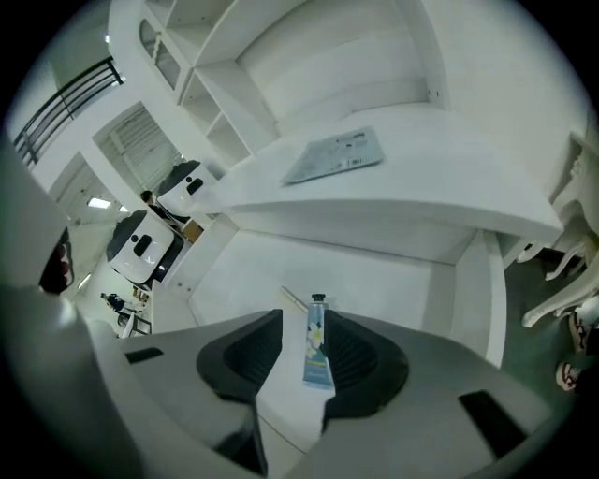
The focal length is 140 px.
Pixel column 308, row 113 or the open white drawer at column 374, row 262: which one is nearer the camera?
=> The open white drawer at column 374, row 262
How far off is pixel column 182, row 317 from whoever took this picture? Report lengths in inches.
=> 9.5 inches
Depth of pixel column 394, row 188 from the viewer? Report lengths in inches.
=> 3.4 inches
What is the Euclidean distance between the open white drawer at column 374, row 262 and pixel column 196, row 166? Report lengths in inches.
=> 60.6 inches
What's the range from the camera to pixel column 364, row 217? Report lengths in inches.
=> 6.1 inches
